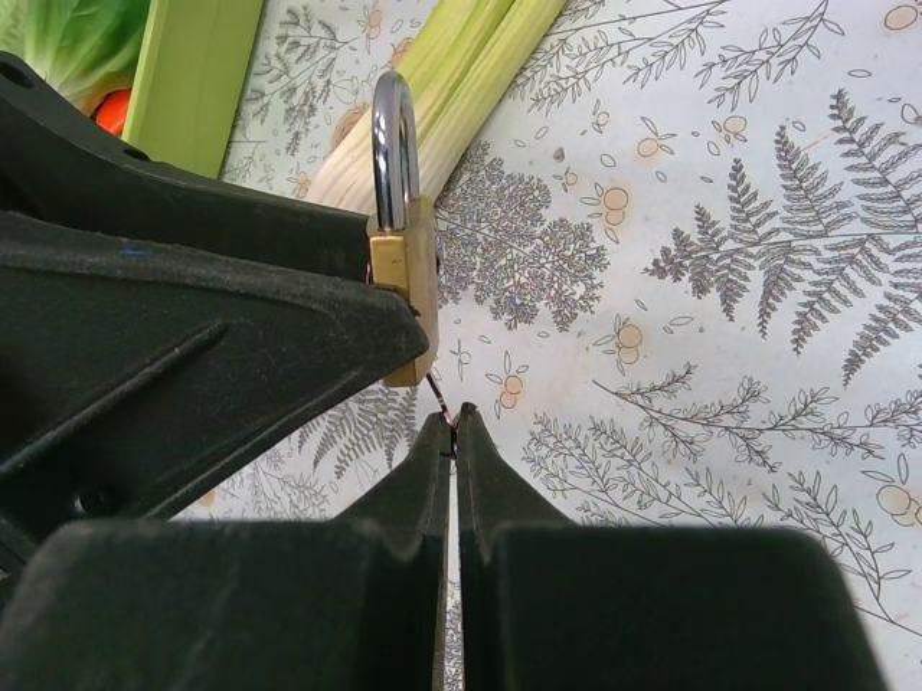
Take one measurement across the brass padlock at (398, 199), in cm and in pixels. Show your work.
Real size ~ 5.9 cm
Opposite edges: (389, 71), (413, 385)
Size in the image = sqrt((413 - 389)**2 + (385 - 71)**2) = 315 px
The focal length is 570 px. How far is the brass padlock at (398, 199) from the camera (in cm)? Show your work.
Distance from the camera = focal length * real size / size in the image = 570 * 5.9 / 315 = 10.7 cm
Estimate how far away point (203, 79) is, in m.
0.379
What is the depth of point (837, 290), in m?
0.194
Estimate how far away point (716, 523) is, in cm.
21.5
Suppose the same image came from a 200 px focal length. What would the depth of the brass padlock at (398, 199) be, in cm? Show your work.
Distance from the camera = focal length * real size / size in the image = 200 * 5.9 / 315 = 3.7 cm
